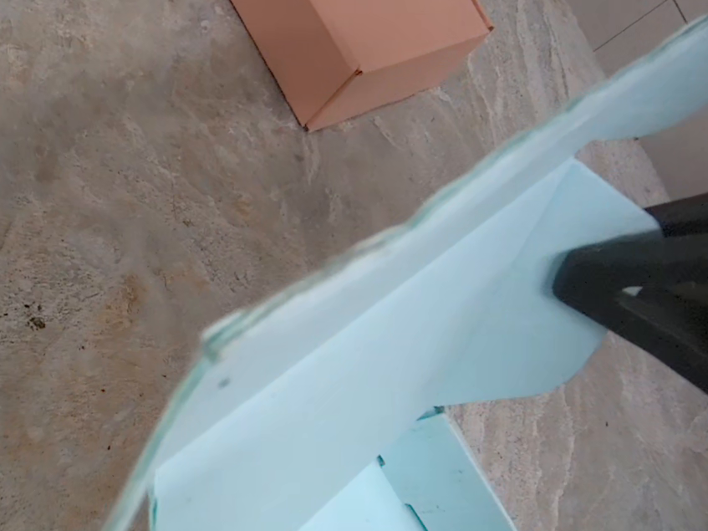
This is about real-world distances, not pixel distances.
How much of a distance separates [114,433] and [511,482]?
0.238 m

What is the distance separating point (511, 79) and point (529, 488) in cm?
30.3

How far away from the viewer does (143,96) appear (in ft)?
0.886

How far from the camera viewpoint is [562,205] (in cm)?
18.4

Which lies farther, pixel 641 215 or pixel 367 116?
pixel 367 116

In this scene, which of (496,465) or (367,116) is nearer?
(496,465)

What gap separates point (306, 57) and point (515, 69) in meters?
0.263

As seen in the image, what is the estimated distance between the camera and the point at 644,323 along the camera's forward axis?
199 millimetres

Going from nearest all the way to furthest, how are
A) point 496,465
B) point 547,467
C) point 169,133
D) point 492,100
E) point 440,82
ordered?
point 169,133 → point 496,465 → point 547,467 → point 440,82 → point 492,100

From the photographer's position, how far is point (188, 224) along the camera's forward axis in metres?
0.260

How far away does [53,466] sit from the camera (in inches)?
6.89

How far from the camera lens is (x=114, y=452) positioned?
0.635 ft

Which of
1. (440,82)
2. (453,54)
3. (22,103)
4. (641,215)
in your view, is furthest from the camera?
(440,82)

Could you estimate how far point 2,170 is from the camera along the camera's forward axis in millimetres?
204

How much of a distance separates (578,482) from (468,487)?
0.598ft

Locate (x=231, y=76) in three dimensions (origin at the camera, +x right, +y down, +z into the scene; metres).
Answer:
(-0.068, -0.095, 0.318)

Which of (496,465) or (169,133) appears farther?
(496,465)

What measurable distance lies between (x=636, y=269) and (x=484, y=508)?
0.102 m

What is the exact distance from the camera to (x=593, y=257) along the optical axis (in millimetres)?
193

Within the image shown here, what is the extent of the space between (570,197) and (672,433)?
0.372 meters

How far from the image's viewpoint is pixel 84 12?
265 millimetres

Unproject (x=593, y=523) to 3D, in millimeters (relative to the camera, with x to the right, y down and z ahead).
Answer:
(136, 147, 388)

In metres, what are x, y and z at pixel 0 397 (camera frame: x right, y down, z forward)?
(-0.123, 0.042, 0.171)
